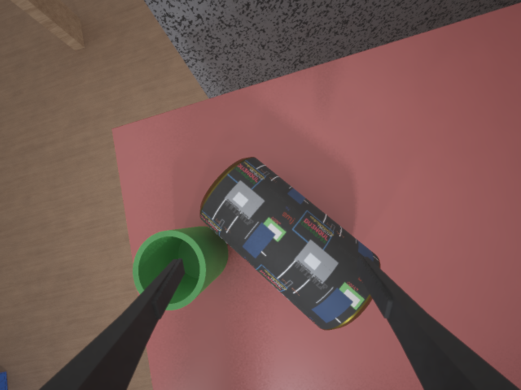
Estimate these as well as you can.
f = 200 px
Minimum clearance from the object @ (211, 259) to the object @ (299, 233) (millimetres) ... 9
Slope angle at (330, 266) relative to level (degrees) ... 12
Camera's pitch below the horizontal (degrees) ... 81
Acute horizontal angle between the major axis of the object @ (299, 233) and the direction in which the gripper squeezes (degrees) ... 42
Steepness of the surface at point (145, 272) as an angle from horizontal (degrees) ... 90
